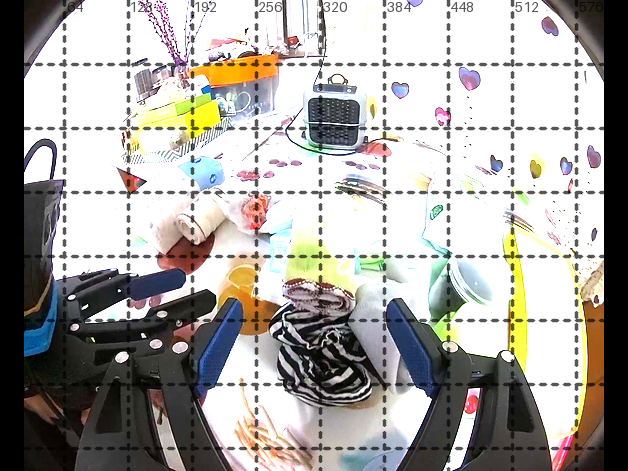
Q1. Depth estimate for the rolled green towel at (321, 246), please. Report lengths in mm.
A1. 151 mm

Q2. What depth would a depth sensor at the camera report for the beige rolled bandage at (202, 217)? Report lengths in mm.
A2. 231 mm

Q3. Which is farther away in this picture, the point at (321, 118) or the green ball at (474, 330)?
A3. the point at (321, 118)

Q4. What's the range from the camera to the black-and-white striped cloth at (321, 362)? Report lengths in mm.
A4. 140 mm

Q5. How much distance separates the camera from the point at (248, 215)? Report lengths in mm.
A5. 252 mm

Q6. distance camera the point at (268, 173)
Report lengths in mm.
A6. 358 mm

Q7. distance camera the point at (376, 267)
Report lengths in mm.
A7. 221 mm

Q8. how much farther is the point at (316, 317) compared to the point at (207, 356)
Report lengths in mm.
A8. 88 mm

